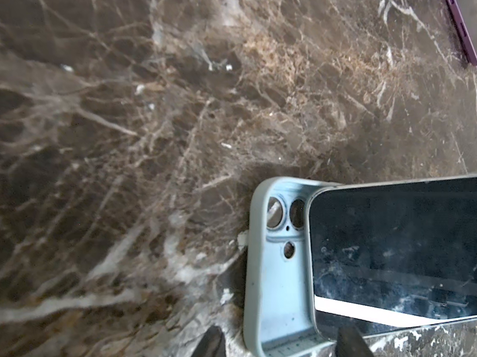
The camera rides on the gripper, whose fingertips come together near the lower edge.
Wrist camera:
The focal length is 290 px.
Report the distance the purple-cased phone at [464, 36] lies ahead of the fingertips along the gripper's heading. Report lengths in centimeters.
31.1
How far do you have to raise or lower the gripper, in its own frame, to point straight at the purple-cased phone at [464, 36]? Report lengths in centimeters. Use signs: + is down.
-7.9
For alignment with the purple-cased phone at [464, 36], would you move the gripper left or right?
right
